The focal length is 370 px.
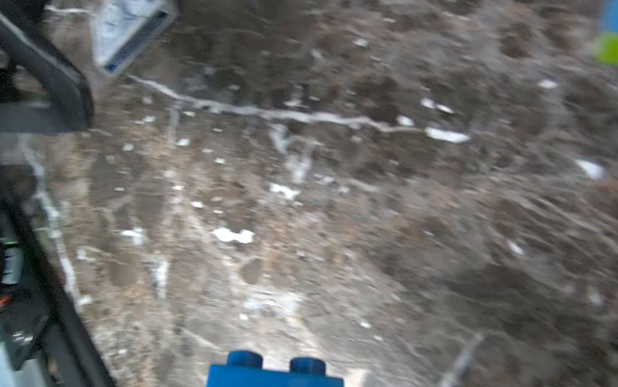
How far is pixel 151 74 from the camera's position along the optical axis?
333mm

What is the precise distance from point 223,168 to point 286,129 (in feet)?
0.173

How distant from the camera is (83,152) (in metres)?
0.351

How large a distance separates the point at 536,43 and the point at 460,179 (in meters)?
0.068

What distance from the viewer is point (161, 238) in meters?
0.268

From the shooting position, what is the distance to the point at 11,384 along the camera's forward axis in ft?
0.964

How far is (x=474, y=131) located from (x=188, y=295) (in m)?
0.193

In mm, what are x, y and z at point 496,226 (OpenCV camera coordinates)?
(83, 15, 178)

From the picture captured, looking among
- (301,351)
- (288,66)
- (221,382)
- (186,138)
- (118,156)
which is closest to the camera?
(221,382)

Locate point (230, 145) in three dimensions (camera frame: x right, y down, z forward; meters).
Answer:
(-0.058, -0.031, 0.264)

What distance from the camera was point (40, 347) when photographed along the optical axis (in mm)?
297

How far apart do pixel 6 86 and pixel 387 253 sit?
0.587ft

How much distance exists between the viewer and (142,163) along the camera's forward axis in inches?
11.96

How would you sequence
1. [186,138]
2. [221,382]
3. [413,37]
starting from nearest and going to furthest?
[221,382] → [413,37] → [186,138]

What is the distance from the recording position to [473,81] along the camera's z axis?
204 mm

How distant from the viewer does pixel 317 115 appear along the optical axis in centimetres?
23.9

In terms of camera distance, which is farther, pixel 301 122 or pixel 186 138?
pixel 186 138

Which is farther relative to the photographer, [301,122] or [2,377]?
[2,377]

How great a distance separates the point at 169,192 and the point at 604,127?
0.831 ft

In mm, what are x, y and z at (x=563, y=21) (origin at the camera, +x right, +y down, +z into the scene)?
(114, -72, 195)

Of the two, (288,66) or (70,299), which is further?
(70,299)

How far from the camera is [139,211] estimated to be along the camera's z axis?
28.8 centimetres

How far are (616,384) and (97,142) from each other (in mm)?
394
